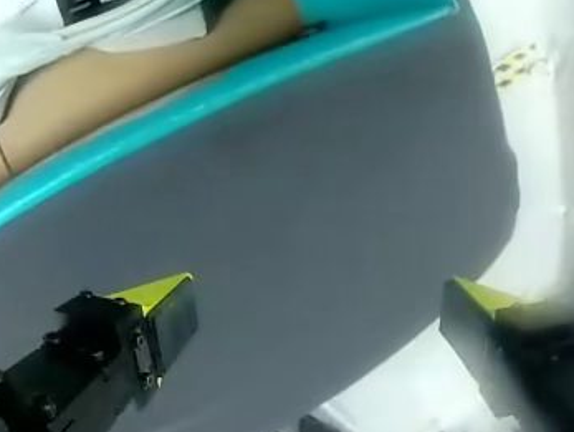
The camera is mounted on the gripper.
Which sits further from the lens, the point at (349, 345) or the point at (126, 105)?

The point at (349, 345), I'd say.

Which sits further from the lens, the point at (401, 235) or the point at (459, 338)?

The point at (401, 235), I'd say.

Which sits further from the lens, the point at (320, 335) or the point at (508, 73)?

The point at (508, 73), I'd say.

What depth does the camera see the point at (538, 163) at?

Somewhere near 163.4 cm.

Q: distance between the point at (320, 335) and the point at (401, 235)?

Estimated: 13.6 cm.

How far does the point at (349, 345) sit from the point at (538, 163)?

Around 191.2 cm.

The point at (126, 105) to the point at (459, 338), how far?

Around 23.4 cm.

